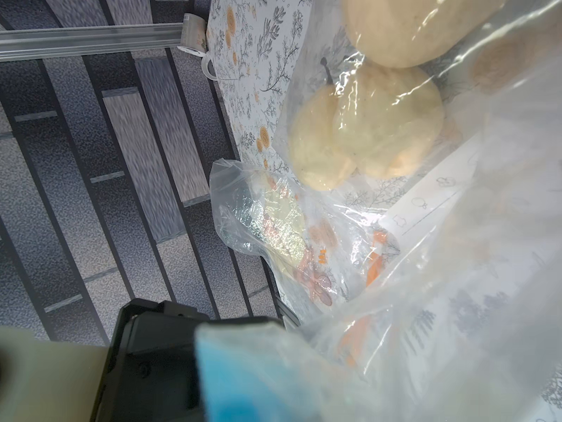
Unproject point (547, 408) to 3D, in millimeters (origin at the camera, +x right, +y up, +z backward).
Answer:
(186, -129, -165)

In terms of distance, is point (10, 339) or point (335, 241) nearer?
point (10, 339)

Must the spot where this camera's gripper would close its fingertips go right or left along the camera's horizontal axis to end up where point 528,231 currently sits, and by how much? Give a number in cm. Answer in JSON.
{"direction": "right", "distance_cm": 15.3}

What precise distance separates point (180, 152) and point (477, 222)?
636mm

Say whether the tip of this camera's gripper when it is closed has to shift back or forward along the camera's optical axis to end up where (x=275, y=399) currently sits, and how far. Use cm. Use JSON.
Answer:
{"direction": "back", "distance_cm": 2.9}

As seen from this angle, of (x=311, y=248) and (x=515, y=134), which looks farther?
(x=311, y=248)

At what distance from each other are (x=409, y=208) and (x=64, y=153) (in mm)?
700

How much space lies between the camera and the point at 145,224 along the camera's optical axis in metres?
0.603

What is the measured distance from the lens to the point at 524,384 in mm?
175

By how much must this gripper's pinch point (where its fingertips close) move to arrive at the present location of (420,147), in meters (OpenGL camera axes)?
(0.099, 0.093, -0.073)

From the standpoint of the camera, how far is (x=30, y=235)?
1.691 feet

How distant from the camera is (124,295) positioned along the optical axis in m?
0.588

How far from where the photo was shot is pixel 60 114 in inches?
20.93

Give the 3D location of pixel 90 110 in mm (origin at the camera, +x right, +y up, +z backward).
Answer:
(-449, 219, -552)

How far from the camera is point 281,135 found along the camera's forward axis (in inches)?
15.38

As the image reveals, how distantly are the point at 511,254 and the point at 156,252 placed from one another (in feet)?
2.188

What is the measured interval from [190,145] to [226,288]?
39.0 cm

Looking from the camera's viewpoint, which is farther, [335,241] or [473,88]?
[335,241]

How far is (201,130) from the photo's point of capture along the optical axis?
2.137ft

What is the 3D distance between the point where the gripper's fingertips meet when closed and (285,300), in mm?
605

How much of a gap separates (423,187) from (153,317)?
213 millimetres

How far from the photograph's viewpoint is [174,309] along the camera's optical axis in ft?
0.434

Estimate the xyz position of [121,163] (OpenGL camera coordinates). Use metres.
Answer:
(-0.392, 0.109, -0.579)

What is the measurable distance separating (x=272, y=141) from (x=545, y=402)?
40.7 cm

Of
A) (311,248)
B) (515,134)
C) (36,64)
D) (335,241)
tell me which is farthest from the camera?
(36,64)

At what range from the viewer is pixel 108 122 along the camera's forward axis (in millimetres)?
567

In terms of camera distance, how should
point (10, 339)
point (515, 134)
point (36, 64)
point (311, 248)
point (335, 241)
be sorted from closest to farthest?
point (10, 339), point (515, 134), point (335, 241), point (311, 248), point (36, 64)
